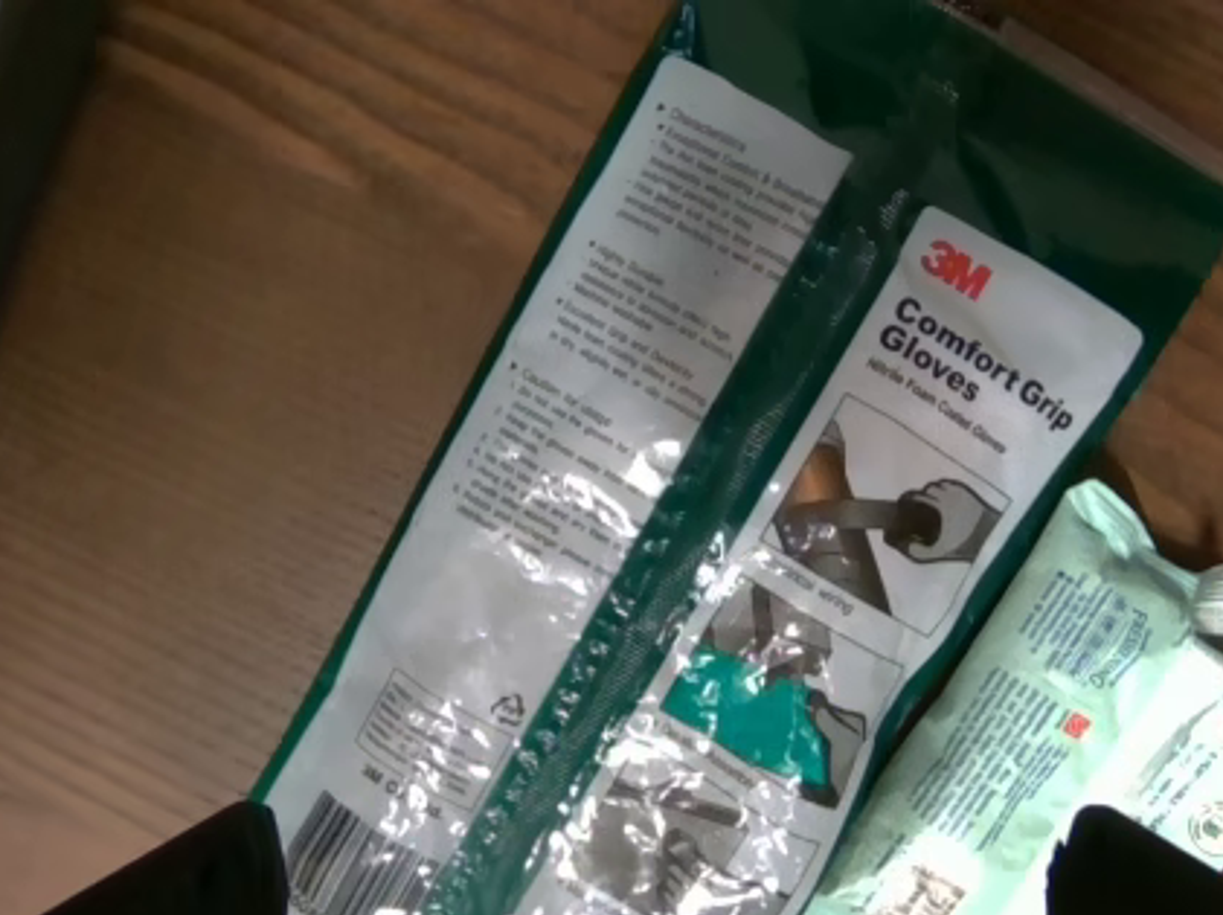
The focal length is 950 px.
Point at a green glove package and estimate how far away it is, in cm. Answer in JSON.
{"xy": [875, 259], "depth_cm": 21.1}
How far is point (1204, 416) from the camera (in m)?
0.228
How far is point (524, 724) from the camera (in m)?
0.229
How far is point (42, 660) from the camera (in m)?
0.248
